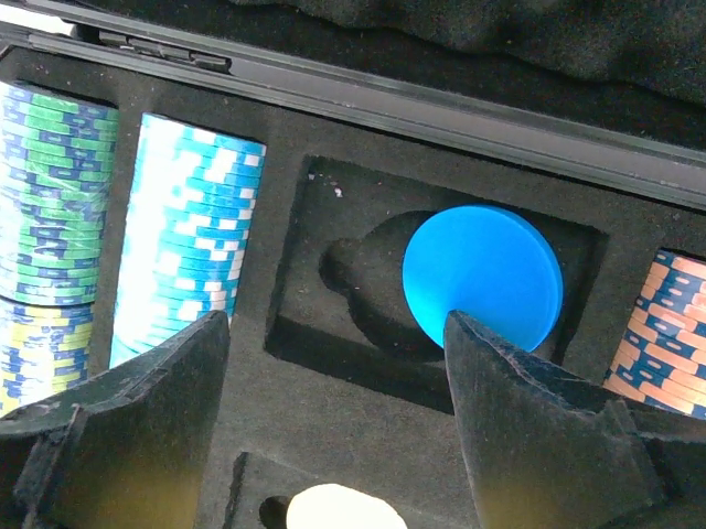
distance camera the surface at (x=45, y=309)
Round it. 0.16 m
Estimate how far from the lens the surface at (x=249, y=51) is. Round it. 0.13 m
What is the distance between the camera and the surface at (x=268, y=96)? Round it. 0.14 m
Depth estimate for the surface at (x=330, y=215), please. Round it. 0.16 m
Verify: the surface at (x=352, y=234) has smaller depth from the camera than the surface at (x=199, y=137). nope
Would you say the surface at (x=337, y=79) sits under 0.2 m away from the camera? yep
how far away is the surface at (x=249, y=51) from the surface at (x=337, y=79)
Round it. 0.03 m
